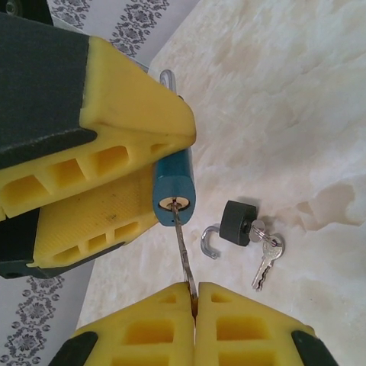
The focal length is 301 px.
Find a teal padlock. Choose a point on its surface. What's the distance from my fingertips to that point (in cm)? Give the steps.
Where the fingertips would meet: at (192, 299), depth ≈ 9.3 cm
Teal padlock: at (173, 183), depth ≈ 9.4 cm
Forward = object depth − fingertip depth = 9.4 − 9.3 = 0.1 cm
Right of the fingertips ≈ -0.6 cm
Down from the fingertips ≈ -3.6 cm
Straight-line distance = √(forward² + right² + down²) = √(0.1² + (-0.6)² + (-3.6)²) = 3.7 cm
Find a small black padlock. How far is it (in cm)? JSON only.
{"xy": [239, 223], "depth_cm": 22.5}
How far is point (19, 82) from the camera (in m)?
0.073
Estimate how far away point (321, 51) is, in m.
0.227
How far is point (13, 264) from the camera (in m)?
0.106
